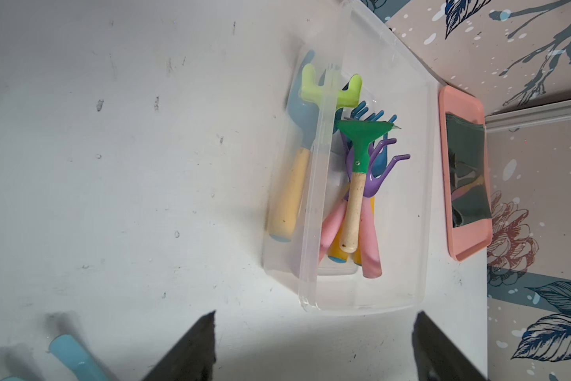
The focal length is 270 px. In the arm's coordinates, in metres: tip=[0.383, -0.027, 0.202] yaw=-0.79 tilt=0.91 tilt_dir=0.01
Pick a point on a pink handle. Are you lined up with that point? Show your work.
Pink handle: pixel (367, 232)
Going straight down, the gripper lands at: (173, 258)
Offset right in the image ~ 0.223 m
Offset up in the image ~ 0.012 m
Image right, in the arm's axes = (cos(yaw), sin(yaw)) = (cos(-0.79), sin(-0.79)) = (0.704, -0.710)
Image up, in the arm's axes = (-sin(yaw), cos(yaw)) = (0.710, 0.704)
Move = offset right * image right + offset up * image up = 0.223 * (0.704, -0.710) + 0.012 * (0.710, 0.704) = (0.166, -0.150) m
Target = tip + move = (0.383, -0.027) + (0.166, -0.150) = (0.549, -0.177) m
Distance to move = sqrt(0.166**2 + (-0.150)**2) = 0.224 m
Lined up (within 0.02 m)? 0.224 >= 0.02, so no
